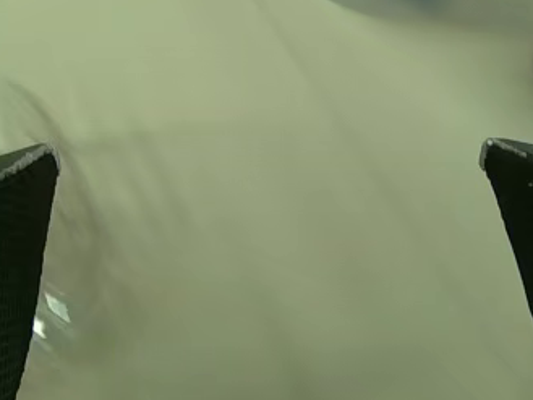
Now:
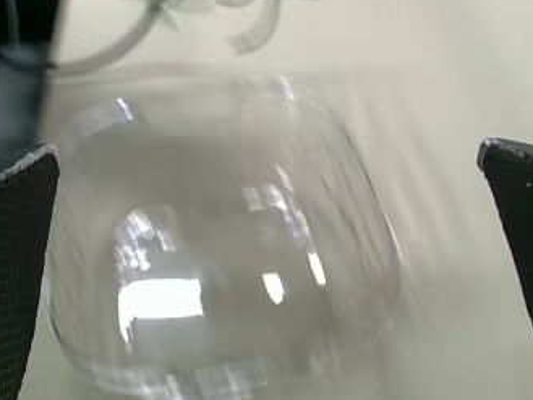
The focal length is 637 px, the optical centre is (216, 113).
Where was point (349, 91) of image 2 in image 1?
[65, 90]
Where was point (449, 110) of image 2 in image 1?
[164, 103]
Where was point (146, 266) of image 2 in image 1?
out of view
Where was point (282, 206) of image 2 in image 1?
out of view
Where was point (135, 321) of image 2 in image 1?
out of view
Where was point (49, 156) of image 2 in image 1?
on the gripper
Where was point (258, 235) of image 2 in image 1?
out of view
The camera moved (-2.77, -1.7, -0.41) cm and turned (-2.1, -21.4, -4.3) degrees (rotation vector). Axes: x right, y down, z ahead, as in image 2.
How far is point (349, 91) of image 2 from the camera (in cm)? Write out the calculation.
In image 1: (65, 90)
Lens distortion: small
Without the rotation = (65, 90) rotated by (2.1, 21.4, 4.3) degrees = (309, 65)
Shift in x = 309 - 349 = -40 px
Pixels from centre = 309 - 216 = 93 px
Depth = (focal length * move right - pixels from centre * move ahead) / shift = (637 * (-2.77) - 93 * (-0.41)) / (-40) = (-1764.49 - (-38.13)) / (-40) = -1726.36 / (-40) = 43.2 cm
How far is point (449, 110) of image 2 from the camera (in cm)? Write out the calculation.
In image 1: (164, 103)
Lens distortion: small
Without the rotation = (164, 103) rotated by (2.1, 21.4, 4.3) degrees = (409, 84)
Shift in x = 409 - 449 = -40 px
Pixels from centre = 409 - 216 = 193 px
Depth = (focal length * move right - pixels from centre * move ahead) / shift = (637 * (-2.77) - 193 * (-0.41)) / (-40) = (-1764.49 - (-79.13)) / (-40) = -1685.36 / (-40) = 42.1 cm
